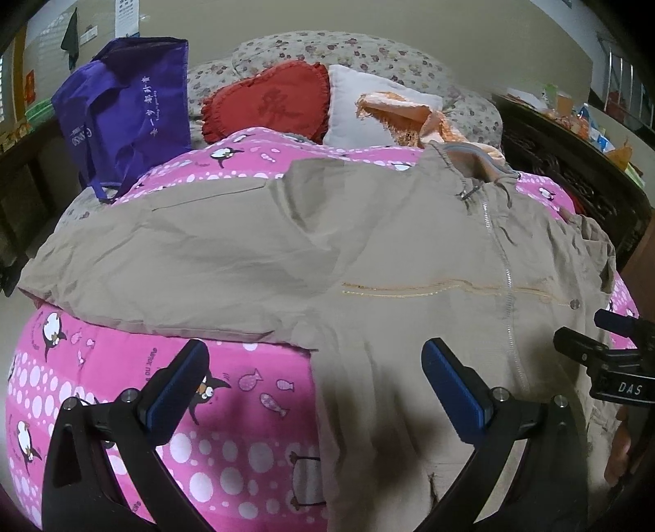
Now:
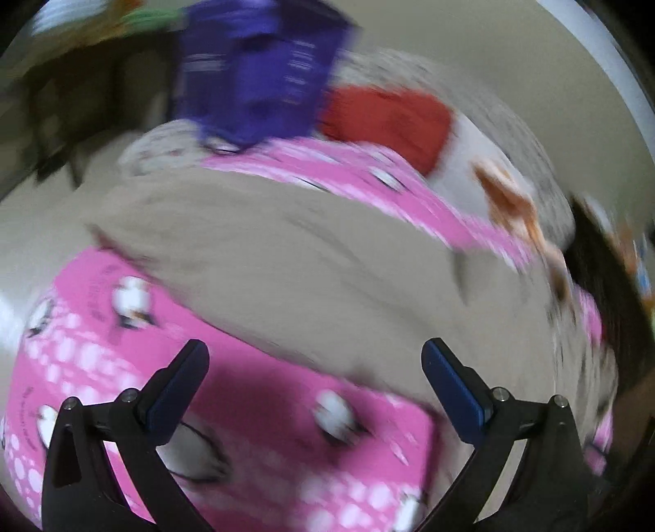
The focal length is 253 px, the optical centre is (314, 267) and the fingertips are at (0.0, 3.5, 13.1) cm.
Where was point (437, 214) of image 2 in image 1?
[281, 158]
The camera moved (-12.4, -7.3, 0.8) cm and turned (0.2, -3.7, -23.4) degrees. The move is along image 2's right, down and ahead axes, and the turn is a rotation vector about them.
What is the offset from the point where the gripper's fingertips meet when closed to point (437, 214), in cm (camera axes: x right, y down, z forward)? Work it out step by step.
Same point in image 1: (281, 158)
Lens distortion: too large to triangulate
Depth ≈ 28.6 cm
Right of the camera ≈ 15.5 cm
Down from the camera ≈ -6.7 cm
Offset = (right, down, depth) − fingertips = (15.5, -6.7, 28.6) − (0.0, 3.5, 13.1) = (15.5, -10.2, 15.5) cm
Between the fingers? no
